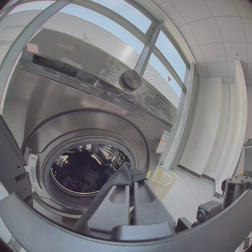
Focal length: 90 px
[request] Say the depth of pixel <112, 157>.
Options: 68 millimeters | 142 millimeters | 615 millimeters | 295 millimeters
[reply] 615 millimeters
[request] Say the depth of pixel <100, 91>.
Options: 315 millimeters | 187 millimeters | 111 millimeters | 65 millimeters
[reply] 187 millimeters
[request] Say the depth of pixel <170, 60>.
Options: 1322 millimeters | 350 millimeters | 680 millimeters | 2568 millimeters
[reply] 1322 millimeters
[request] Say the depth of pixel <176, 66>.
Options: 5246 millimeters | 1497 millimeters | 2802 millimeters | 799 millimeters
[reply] 1497 millimeters
